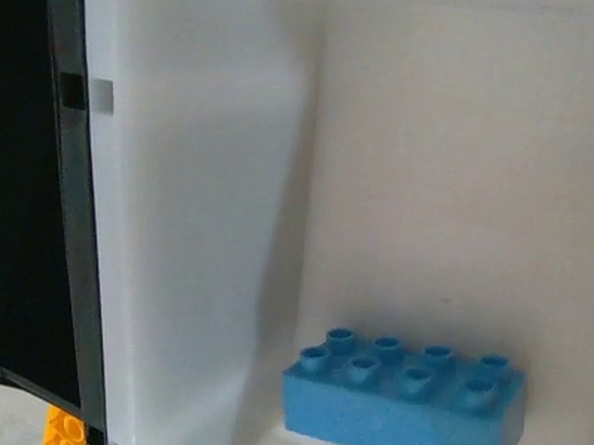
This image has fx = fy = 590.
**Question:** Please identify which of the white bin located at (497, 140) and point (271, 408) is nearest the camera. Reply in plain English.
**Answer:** Comparing the white bin located at (497, 140) with point (271, 408), the nearer to the camera is the white bin located at (497, 140).

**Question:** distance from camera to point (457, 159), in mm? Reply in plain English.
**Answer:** Measured from the camera, point (457, 159) is 159mm away.

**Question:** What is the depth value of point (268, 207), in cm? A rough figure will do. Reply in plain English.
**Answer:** From the lens, point (268, 207) is about 17cm away.

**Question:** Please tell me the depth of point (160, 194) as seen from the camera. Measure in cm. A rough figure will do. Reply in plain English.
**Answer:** The depth of point (160, 194) is 13cm.

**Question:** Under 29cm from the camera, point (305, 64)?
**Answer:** Yes

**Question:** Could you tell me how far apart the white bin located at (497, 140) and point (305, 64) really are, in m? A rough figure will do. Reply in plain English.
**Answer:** Measured in 3D, the distance from the white bin located at (497, 140) to point (305, 64) is 0.06m.

